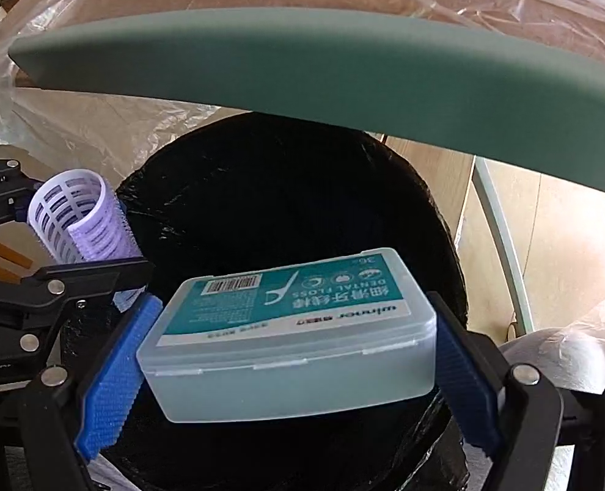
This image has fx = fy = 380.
### Give the depth of the surface at (16, 338) relative to the camera.
[A] 97 millimeters [B] 56 millimeters
[A] 97 millimeters

### What's the camera's distance to the surface at (417, 371)?
[A] 24 millimeters [B] 48 millimeters [C] 95 millimeters [D] 191 millimeters
[C] 95 millimeters

### Depth reading at the surface at (116, 273)?
[A] 80 millimeters [B] 144 millimeters
[B] 144 millimeters

### Depth to the surface at (403, 127), please.
[A] 10 millimeters [B] 101 millimeters [C] 22 millimeters [D] 47 millimeters
[B] 101 millimeters

### Where along the depth axis is the surface at (72, 49), counting from the camera?
[A] 122 millimeters [B] 34 millimeters [C] 18 millimeters [D] 64 millimeters
[A] 122 millimeters

### What is the distance between the camera and the surface at (82, 390)?
[A] 71 millimeters [B] 128 millimeters [C] 414 millimeters [D] 230 millimeters
[A] 71 millimeters

